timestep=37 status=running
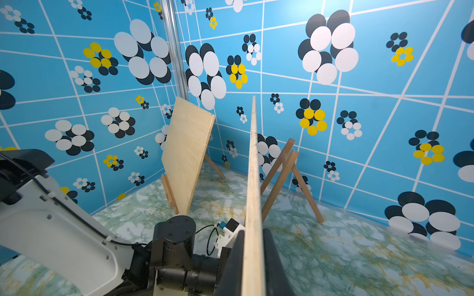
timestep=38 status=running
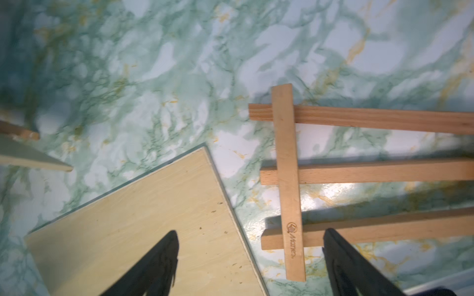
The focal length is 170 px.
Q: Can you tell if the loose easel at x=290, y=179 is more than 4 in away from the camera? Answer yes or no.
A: yes
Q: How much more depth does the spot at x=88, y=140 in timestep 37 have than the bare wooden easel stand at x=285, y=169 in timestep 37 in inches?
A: Around 7.4 in, I think.
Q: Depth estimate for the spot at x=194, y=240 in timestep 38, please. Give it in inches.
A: I'd say 9.6 in.
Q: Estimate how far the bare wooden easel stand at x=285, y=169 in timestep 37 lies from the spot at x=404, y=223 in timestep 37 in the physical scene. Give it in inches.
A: It comes to 16.2 in.
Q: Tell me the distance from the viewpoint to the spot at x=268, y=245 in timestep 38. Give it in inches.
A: Somewhere near 8.1 in.
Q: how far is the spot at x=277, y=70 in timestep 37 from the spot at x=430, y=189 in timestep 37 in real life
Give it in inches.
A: I get 20.6 in.
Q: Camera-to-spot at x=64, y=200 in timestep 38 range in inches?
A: Somewhere near 11.8 in.
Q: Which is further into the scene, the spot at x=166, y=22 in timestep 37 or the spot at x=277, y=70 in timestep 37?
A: The spot at x=166, y=22 in timestep 37.
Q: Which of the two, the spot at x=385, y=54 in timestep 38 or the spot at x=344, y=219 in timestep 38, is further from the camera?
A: It would be the spot at x=344, y=219 in timestep 38.
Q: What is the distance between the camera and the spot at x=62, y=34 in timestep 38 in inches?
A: I'd estimate 10.4 in.
